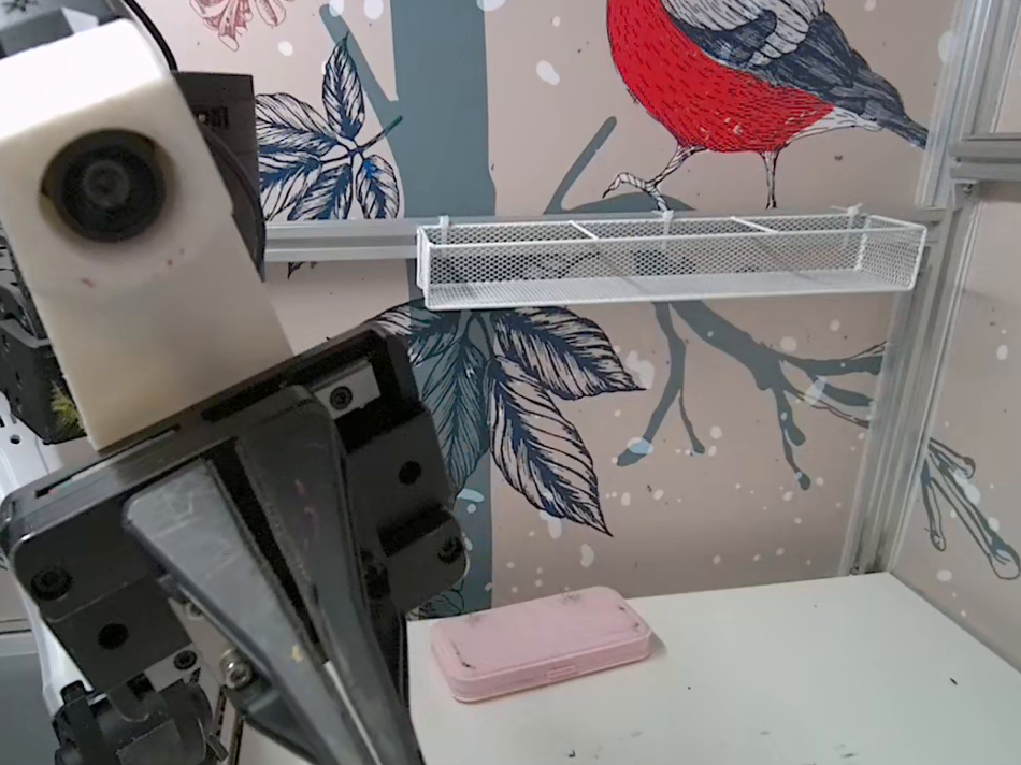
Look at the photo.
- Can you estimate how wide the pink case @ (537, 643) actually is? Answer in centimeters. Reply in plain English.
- The breadth of the pink case @ (537, 643) is about 8.3 cm.
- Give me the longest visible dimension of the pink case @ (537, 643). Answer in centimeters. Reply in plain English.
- End to end, the pink case @ (537, 643) spans about 20.4 cm.
